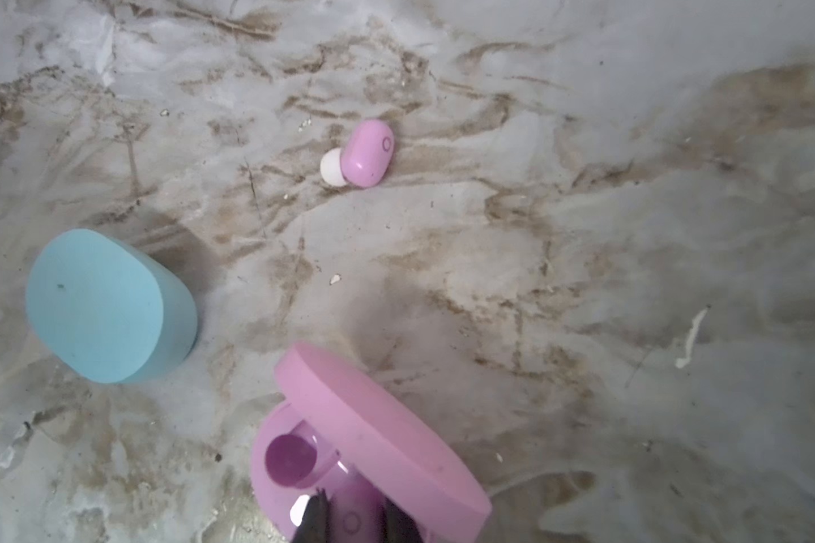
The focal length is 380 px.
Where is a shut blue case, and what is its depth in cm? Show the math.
Location: (109, 307)
Edge pixels: (68, 366), (148, 256)
Apparent size = √((148 - 68)² + (366 - 256)²) = 136 px
Actual size ≈ 4.3 cm
Distance from the camera = focal length · actual size / apparent size = 380 · 4.3 / 136 = 12.0 cm
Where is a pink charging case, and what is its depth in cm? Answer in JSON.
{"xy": [381, 433], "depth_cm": 7.6}
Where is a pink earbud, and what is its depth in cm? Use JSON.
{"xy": [354, 542], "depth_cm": 8.2}
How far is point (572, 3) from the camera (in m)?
0.133
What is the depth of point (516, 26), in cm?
13.6
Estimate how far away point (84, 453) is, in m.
0.148
